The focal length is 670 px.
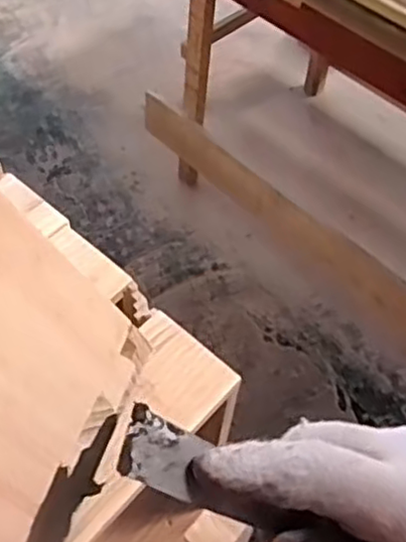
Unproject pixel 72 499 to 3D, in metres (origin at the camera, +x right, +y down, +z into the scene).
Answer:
(-0.048, 0.083, 0.251)

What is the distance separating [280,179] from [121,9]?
864mm

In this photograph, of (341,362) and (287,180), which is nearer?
(341,362)

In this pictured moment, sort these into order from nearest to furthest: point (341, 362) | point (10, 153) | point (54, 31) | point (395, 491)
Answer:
point (395, 491) < point (341, 362) < point (10, 153) < point (54, 31)

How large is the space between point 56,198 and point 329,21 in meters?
0.911

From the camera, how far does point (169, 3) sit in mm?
2198

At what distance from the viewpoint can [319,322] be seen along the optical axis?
5.263 ft

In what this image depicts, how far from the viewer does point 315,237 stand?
1.532 metres

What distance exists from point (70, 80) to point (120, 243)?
0.641 m

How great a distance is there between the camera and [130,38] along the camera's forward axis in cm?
209.8

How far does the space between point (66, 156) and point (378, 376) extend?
97.9cm

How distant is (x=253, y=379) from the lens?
1.503 meters

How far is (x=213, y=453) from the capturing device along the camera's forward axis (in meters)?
0.261

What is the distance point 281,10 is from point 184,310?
74.5 centimetres

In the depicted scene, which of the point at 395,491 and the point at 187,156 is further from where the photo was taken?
the point at 187,156

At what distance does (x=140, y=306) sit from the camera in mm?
646

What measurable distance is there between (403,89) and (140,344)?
37.88 inches

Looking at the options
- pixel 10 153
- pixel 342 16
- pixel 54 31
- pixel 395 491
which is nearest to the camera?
pixel 395 491

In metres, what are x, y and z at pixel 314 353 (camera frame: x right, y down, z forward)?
(0.250, 0.182, 1.569)

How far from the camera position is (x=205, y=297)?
162.9 centimetres

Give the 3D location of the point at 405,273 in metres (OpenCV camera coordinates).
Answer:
(0.482, 0.002, 1.661)

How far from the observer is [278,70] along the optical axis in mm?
2036

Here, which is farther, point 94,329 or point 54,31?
point 54,31
